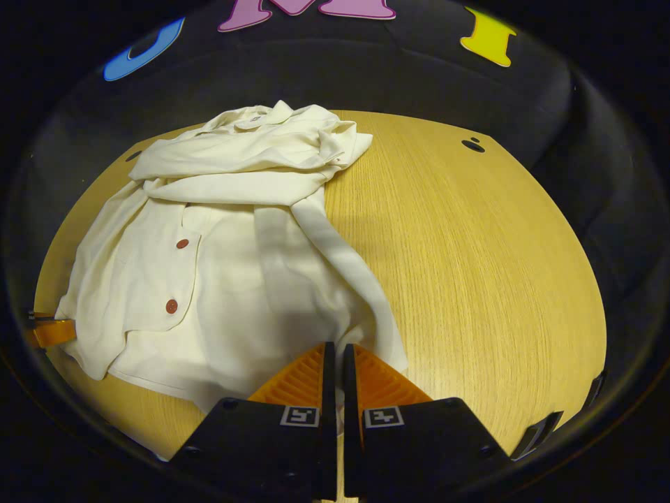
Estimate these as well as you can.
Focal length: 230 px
**Estimate the camera's range to pixel 333,298. In cm, please. A rough figure will do. Number only.**
16

**is pixel 158,294 closer than 30 cm to the camera
Reply YES or NO.**
YES

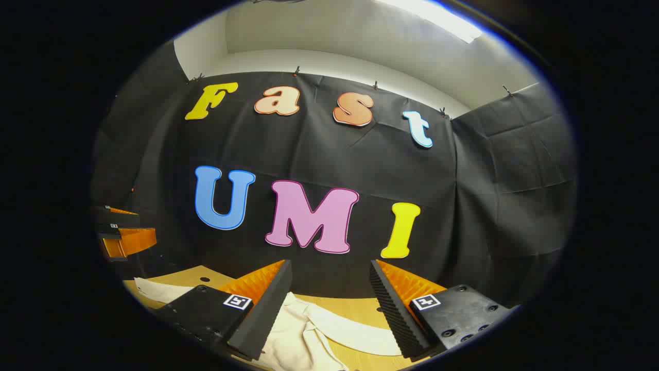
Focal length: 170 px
**Estimate the camera's range to pixel 357,151. In cm, please. A rough figure will do. Number only.**
74

**is pixel 312,227 closer than 200 cm to the camera
Reply YES or NO.**
YES

